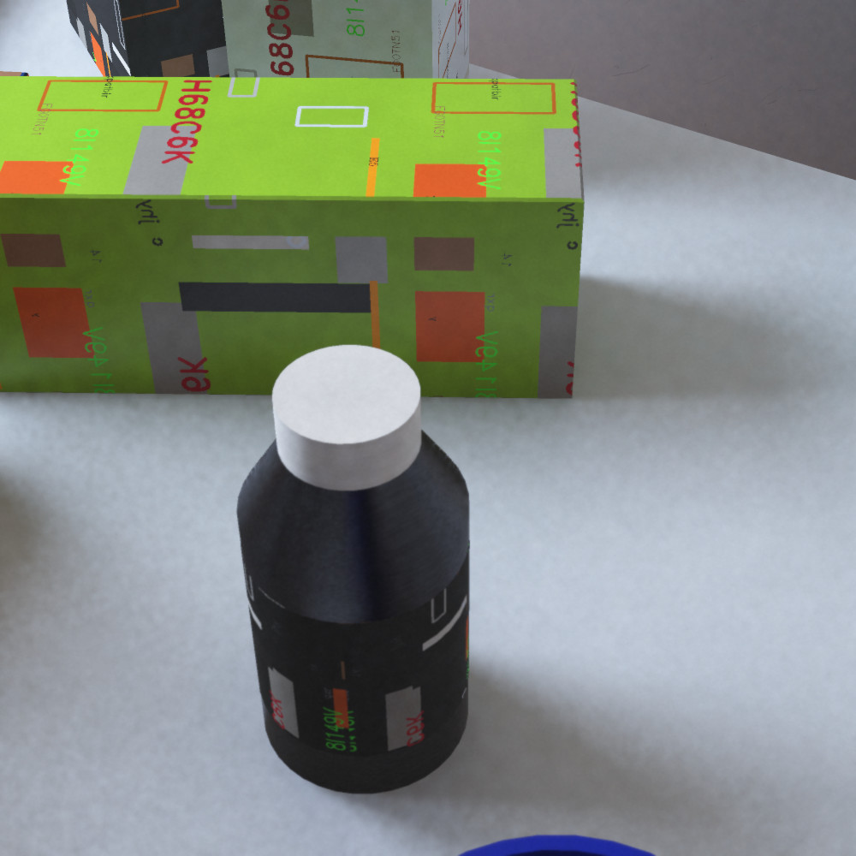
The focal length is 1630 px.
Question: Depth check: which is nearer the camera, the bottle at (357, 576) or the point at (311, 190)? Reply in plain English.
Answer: The closer one is the bottle at (357, 576).

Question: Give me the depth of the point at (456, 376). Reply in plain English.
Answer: Around 19 inches.

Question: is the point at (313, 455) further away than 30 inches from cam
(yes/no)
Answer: no

